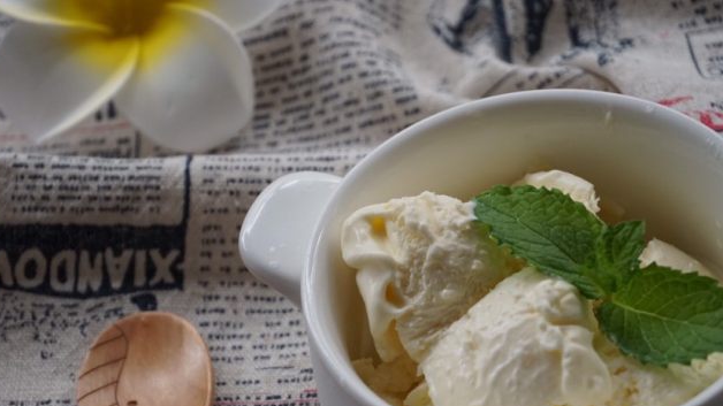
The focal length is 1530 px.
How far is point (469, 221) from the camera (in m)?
0.332
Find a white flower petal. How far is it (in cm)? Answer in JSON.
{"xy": [58, 75], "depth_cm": 45.3}
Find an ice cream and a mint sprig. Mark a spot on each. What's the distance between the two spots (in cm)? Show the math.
Ice cream: pixel (501, 329), depth ≈ 31.0 cm
Mint sprig: pixel (617, 277), depth ≈ 31.9 cm
Gap across the image ≈ 2.7 cm
Depth gap = 31.9 − 31.0 = 0.9 cm
Straight-line distance = √(gap across the image² + depth gap²) = √(2.7² + 0.9²) = 2.8 cm
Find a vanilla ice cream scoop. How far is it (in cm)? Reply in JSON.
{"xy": [518, 362], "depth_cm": 30.5}
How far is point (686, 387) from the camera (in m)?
0.304
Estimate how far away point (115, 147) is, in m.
0.467
